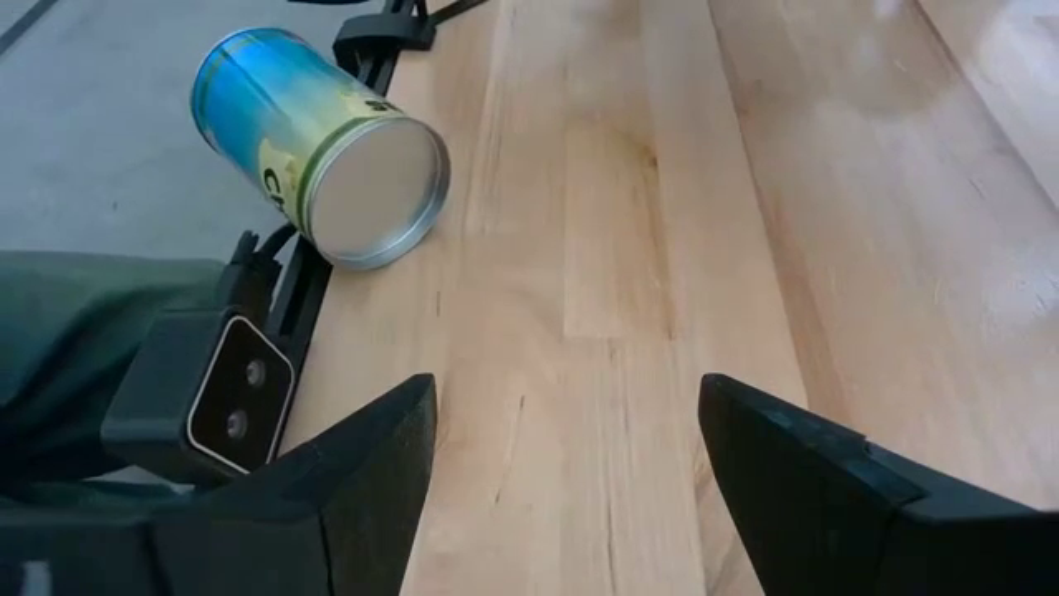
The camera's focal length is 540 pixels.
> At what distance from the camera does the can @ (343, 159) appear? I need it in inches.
7.8 inches
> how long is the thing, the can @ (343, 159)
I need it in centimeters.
11.7 centimeters
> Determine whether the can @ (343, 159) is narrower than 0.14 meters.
yes
